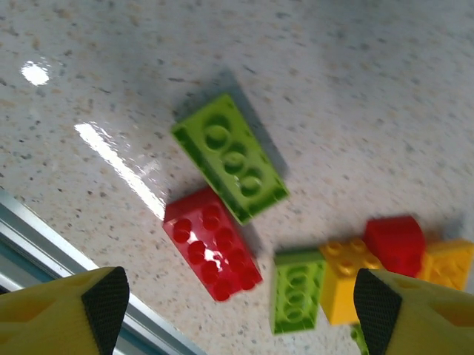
Avoiding the lime brick seen at <231, 157>: gripper up or down in frame? down
Tell me whether the lime brick seen at <231, 157> needs to go down or up in the image to reach the red brick seen at <212, 242>. down
In this photo, is the gripper on the left or the right side of the red brick seen at <212, 242>? right
If the gripper moves 8.1 cm forward, will its fingertips overshoot the red brick seen at <212, 242>? Yes
